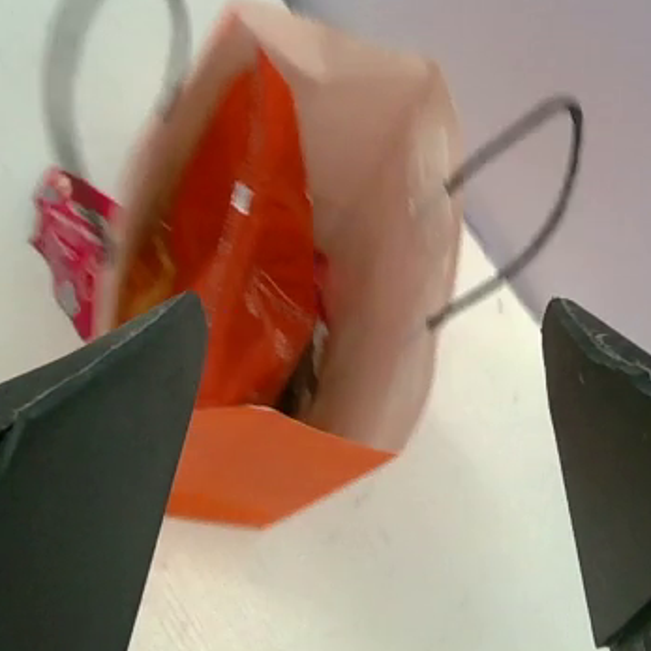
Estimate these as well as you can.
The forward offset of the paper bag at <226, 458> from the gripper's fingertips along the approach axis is 4.4 centimeters.
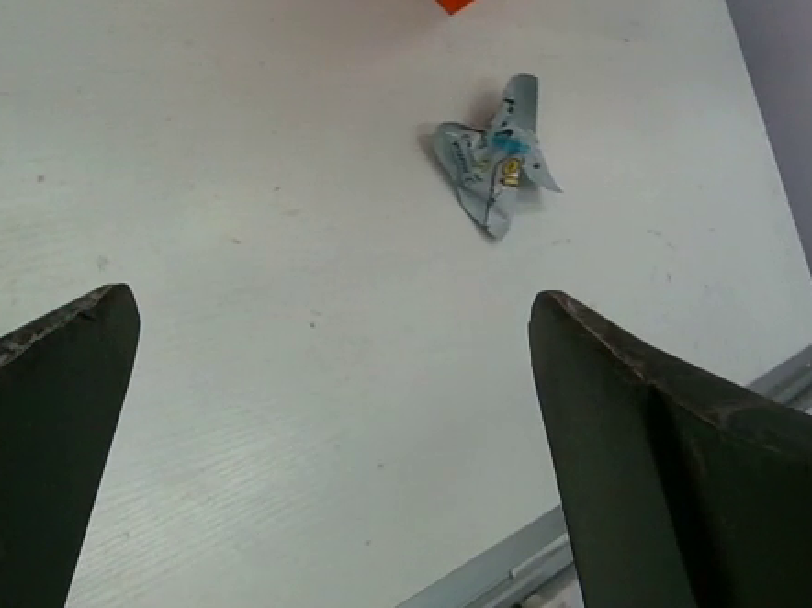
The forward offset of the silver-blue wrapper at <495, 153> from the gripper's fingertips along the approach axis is 23.9 centimeters.
